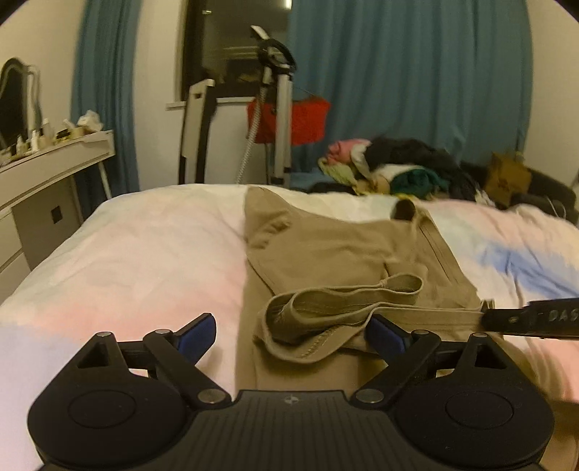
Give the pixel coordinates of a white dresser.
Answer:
(47,170)

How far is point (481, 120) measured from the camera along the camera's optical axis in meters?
1.471

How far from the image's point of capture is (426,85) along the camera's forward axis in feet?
4.603

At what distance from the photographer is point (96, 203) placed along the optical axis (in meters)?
1.609

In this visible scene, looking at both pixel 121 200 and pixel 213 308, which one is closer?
pixel 213 308

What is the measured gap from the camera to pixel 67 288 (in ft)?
0.739

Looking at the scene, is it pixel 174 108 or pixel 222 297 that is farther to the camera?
pixel 174 108

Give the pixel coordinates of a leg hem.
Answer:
(325, 315)

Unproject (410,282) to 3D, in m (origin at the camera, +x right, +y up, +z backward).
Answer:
(0.085, -0.024, -0.186)

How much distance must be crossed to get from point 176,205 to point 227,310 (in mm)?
254

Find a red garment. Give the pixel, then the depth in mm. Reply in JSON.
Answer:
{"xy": [309, 121], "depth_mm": 1106}

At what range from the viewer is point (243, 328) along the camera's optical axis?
224 mm

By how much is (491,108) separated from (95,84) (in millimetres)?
2965

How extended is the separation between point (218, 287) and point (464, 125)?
1.958 metres

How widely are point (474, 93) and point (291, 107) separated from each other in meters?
1.479

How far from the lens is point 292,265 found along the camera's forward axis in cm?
26.0

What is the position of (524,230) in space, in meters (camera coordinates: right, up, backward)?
(0.575, 0.050, -0.490)

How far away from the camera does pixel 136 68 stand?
4.697ft

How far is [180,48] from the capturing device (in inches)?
55.47

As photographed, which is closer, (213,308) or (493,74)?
(213,308)
